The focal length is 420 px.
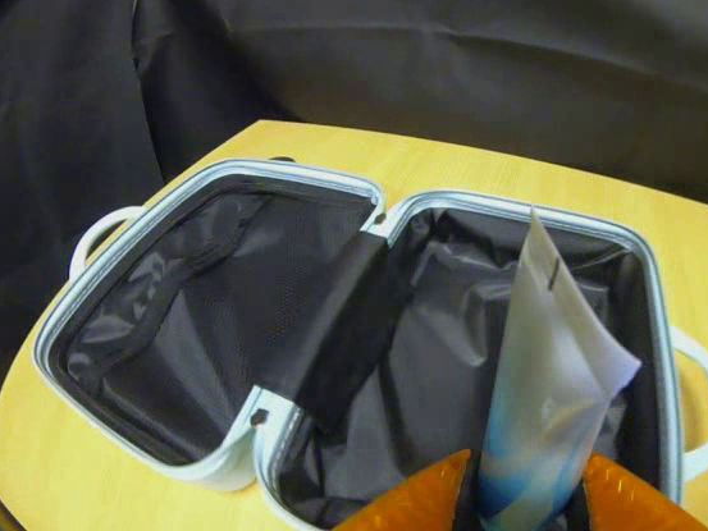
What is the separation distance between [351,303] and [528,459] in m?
0.198

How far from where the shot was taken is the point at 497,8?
39.6cm

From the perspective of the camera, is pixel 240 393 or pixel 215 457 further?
pixel 240 393

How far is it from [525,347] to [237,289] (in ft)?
0.912

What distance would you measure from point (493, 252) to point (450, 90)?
300mm

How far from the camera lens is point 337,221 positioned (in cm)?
37.6

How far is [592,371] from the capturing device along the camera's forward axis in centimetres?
6.8

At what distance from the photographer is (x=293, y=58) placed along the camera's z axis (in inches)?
22.24

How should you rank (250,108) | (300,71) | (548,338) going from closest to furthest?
(548,338)
(300,71)
(250,108)

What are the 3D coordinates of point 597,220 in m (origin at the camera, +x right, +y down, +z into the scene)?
(0.207, -0.048, 0.308)

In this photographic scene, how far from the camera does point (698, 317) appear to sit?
294mm

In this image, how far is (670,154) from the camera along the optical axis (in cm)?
41.7

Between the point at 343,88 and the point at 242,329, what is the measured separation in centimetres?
44.6

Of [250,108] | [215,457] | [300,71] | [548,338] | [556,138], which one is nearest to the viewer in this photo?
[548,338]

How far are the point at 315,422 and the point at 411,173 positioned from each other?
0.398 meters

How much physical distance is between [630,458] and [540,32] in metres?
0.519

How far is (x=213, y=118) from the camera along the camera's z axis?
0.711 metres

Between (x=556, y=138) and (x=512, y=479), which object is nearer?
(x=512, y=479)

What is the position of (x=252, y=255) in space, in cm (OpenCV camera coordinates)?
(-9.2, -1.1, 35.9)

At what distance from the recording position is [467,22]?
42.6 centimetres

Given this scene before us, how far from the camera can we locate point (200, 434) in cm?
22.5

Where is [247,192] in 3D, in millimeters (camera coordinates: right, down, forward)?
(-121, -87, 434)

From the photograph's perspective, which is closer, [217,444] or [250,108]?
[217,444]
